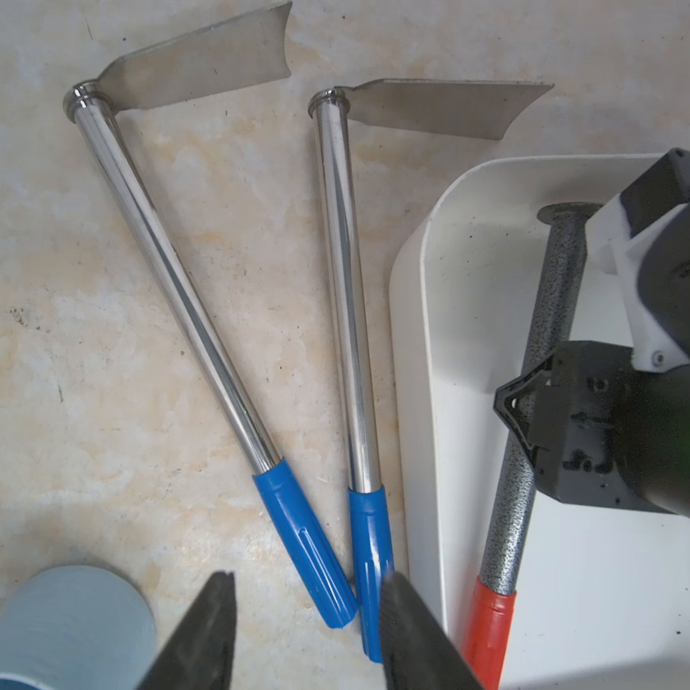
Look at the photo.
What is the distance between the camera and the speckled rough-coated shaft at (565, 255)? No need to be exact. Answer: Approximately 211 mm
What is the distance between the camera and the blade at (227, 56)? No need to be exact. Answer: Approximately 229 mm
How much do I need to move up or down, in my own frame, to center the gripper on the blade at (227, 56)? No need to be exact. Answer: Up 133 mm
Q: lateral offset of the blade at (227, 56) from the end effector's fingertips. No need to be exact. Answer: Left 37 mm
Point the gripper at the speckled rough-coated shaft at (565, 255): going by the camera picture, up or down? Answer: Up
